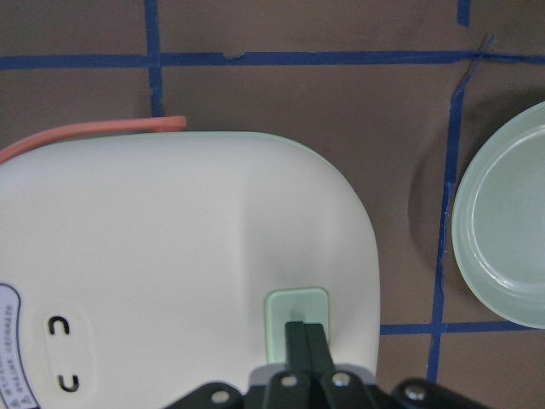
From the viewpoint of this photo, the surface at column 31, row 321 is 15.5 centimeters away.
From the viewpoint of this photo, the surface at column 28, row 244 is 15.0 centimeters away.
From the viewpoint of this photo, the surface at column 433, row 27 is 31.0 centimeters away.
